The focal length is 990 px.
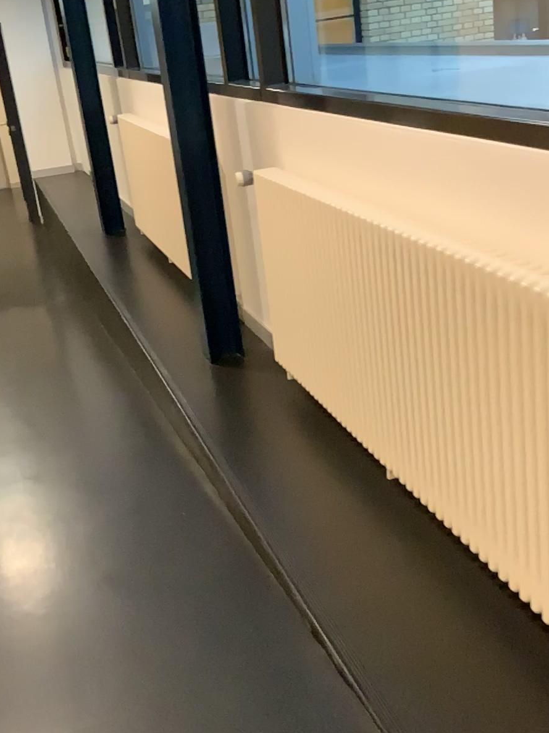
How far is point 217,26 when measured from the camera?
4.15 metres

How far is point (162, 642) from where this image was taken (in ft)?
8.03

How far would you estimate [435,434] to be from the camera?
2.46 m

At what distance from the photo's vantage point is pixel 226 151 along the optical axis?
430 centimetres

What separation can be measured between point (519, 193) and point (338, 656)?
1.10 meters

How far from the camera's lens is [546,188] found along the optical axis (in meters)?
1.94

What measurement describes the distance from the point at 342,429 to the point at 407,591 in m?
0.98

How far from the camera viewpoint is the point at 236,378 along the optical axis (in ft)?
13.2

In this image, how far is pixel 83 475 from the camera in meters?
3.67

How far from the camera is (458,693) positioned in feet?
6.74

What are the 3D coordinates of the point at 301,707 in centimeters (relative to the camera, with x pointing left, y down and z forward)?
(-6, 73, 210)

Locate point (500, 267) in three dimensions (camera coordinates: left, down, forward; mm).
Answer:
(-463, -203, 2024)

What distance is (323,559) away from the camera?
2.63 m

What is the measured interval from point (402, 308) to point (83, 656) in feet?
3.87

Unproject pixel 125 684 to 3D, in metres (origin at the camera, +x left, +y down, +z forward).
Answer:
(0.35, 0.74, 2.29)

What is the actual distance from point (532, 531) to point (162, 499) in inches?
62.7

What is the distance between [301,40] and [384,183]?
125 cm
